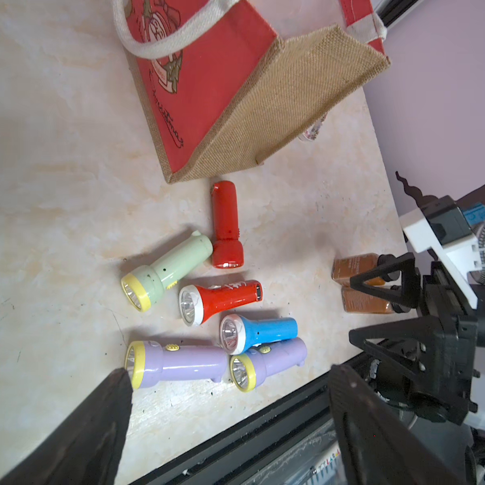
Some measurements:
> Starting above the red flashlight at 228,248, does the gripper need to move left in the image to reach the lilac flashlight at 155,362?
yes
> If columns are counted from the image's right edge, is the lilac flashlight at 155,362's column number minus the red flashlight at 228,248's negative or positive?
positive
